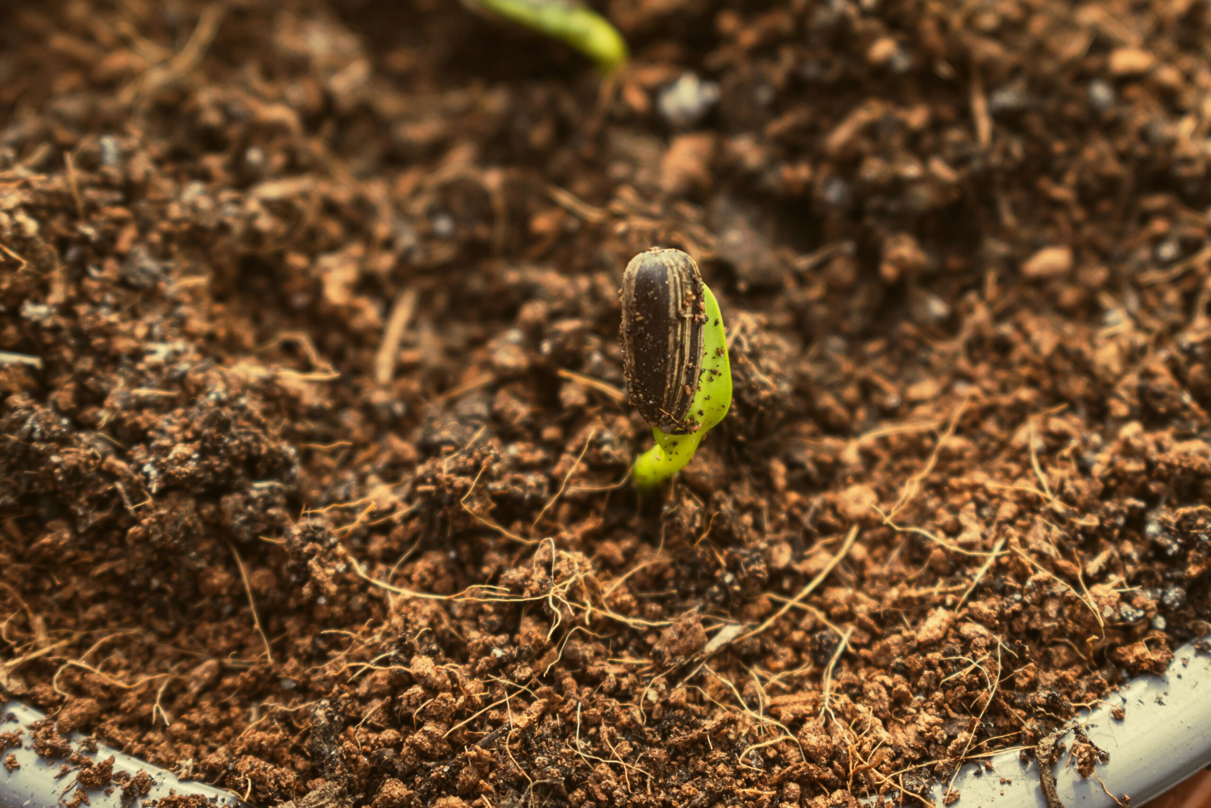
Prompt: Distance between the sprouting seed @ (672, 359) and the thin twig in soil @ (808, 586) please
Response: 2.4 centimetres

Prompt: Can I get the width of the sprouting seed @ (672, 359)?
Response: 0.7 centimetres

Prompt: For this image, determine the depth of the sprouting seed @ (672, 359).
Response: 7.2 centimetres

Prompt: How much does the sprouting seed @ (672, 359) measure along its longest side?
Response: 1.5 centimetres

